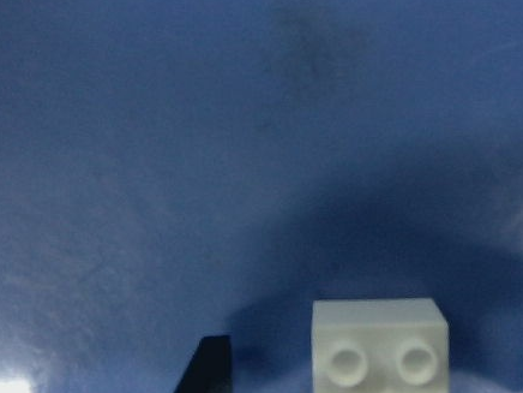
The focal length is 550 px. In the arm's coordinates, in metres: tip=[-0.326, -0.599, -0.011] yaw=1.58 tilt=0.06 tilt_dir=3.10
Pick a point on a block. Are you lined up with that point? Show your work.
Block: pixel (379, 351)
Going straight down, the gripper lands at: (384, 348)
Gap right in the image ≈ -0.003 m
Gap up in the image ≈ 0.012 m
Image right, in the arm's axes = (cos(yaw), sin(yaw)) = (cos(1.58), sin(1.58)) = (-0.009, 1.000)
Image up, in the arm's axes = (-sin(yaw), cos(yaw)) = (-1.000, -0.009)
Move = gap right · image right + gap up · image up = -0.003 · (-0.009, 1.000) + 0.012 · (-1.000, -0.009) = (-0.012, -0.003) m
Target = tip + move = (-0.326, -0.599) + (-0.012, -0.003) = (-0.338, -0.602) m
Length of the move = √((-0.012)² + (-0.003)²) = 0.012 m
Lined up (within 0.02 m)? 0.012 < 0.02, so yes
